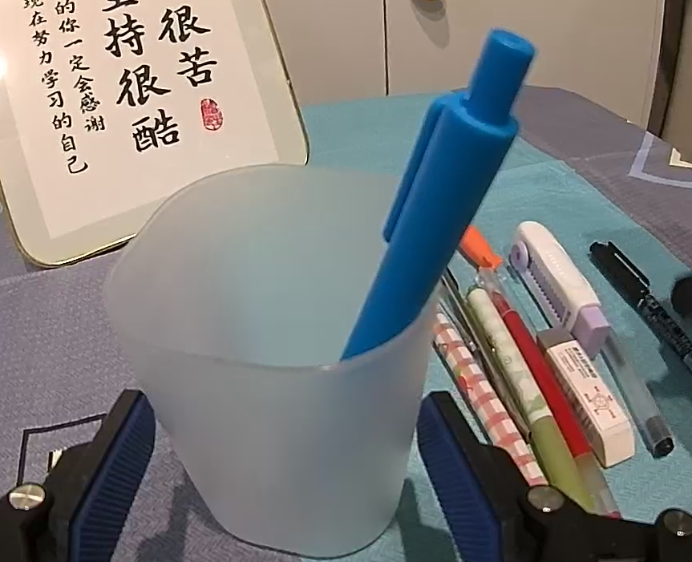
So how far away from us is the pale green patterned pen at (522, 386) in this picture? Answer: Approx. 6.9 inches
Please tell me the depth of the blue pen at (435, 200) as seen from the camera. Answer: Approx. 2.5 inches
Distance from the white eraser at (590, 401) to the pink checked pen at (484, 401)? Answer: Approx. 1.6 inches
